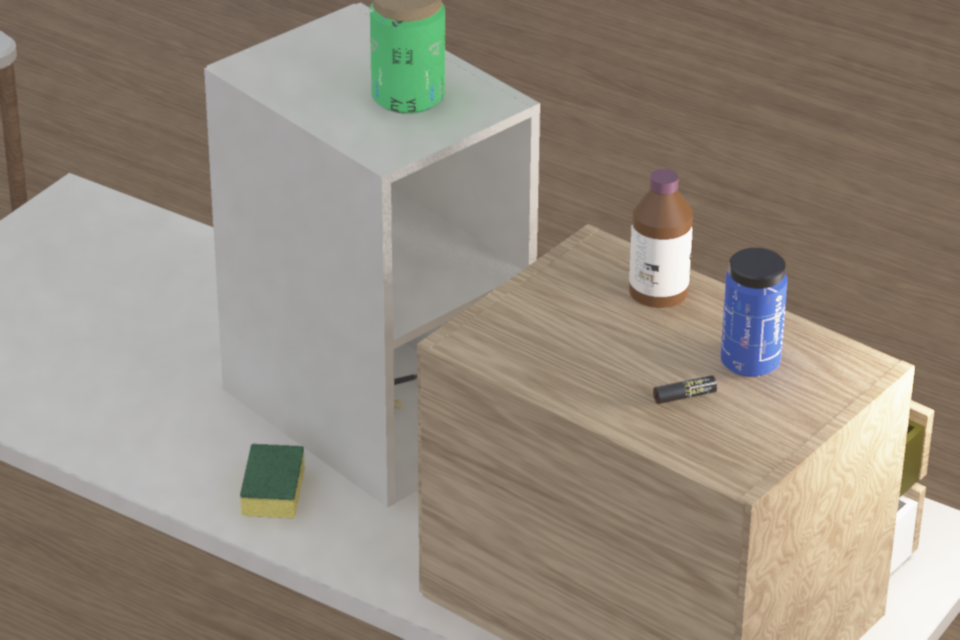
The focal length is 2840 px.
Query: distance camera the jar seen at (753, 312)
Report lengths in m. Leave out the unit.
Result: 2.92
Query: From the camera, how far is the spot at (830, 616) (m)? Leave out the unit.
Result: 3.07
Query: Find the depth of the bottle seen at (660, 243). Report lengths in m. Leave out the unit.
Result: 3.03
